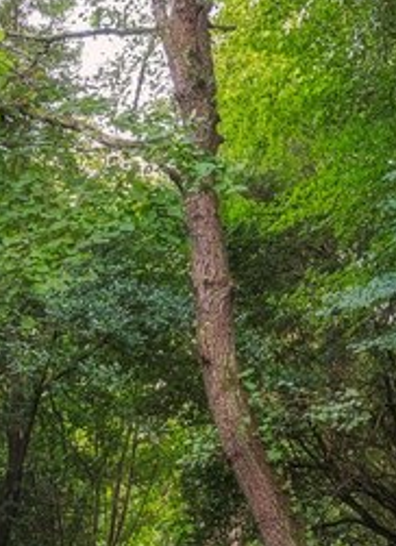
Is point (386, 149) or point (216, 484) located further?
point (216, 484)

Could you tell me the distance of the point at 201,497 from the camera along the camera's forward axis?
11134mm

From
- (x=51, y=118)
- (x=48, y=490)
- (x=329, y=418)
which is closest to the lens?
(x=51, y=118)

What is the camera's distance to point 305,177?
1067cm

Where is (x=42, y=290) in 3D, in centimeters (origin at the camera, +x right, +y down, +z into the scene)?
(-130, 16, 665)

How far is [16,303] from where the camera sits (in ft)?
26.7

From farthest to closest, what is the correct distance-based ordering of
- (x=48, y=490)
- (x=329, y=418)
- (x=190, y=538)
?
(x=190, y=538) > (x=48, y=490) > (x=329, y=418)

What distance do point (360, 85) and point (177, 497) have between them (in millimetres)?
7139

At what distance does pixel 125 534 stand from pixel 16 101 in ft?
29.8

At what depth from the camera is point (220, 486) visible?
1075 centimetres

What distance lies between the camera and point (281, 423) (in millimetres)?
8369

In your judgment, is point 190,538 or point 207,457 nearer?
point 207,457

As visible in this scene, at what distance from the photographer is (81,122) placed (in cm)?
653

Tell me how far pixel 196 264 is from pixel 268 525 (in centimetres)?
269

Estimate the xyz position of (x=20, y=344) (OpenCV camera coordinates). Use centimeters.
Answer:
(-172, 70, 763)

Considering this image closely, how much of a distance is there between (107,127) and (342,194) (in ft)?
11.5

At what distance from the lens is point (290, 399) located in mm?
8591

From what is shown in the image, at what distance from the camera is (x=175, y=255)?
10.1 m

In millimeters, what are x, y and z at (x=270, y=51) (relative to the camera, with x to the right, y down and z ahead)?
(807, -2442, 9350)

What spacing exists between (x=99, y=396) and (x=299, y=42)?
16.1 ft

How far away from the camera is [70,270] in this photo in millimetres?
8286

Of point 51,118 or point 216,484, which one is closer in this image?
point 51,118

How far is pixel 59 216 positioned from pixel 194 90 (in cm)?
336
